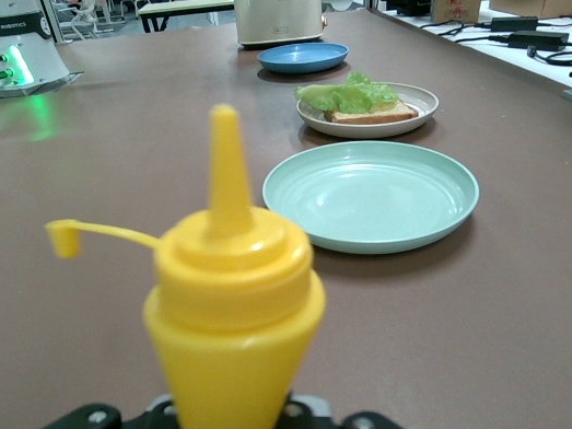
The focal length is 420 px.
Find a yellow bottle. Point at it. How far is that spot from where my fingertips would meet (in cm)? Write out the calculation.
Where the fingertips would meet: pixel (252, 379), depth ≈ 16.4 cm
Yellow bottle: pixel (235, 305), depth ≈ 8.9 cm
Ahead = object depth - fingertip depth = 8.9 - 16.4 = -7.5 cm
Right of the fingertips ≈ 0.1 cm
Down from the fingertips ≈ -4.3 cm
Straight-line distance = √(ahead² + right² + down²) = √((-7.5)² + 0.1² + (-4.3)²) = 8.6 cm
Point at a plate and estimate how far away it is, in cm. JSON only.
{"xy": [361, 196], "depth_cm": 41.9}
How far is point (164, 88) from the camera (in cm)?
86.4
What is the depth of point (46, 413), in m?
0.25
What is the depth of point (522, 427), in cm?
21.8
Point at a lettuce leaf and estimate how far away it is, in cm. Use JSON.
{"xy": [359, 96], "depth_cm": 58.3}
